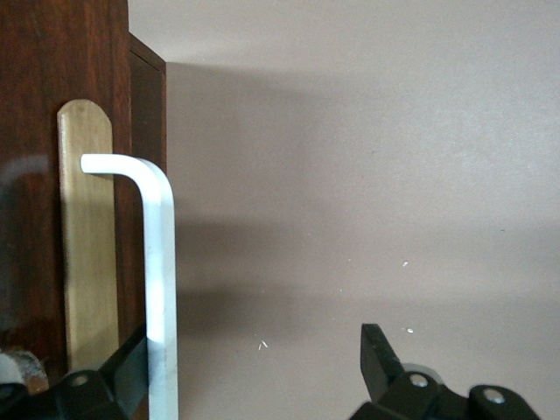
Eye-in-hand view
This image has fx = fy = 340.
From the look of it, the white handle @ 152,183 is 121 mm from the camera.
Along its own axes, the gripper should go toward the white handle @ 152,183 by 36 mm left and 77 mm up.
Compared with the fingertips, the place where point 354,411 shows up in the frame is lower.
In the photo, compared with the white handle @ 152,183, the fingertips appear lower.
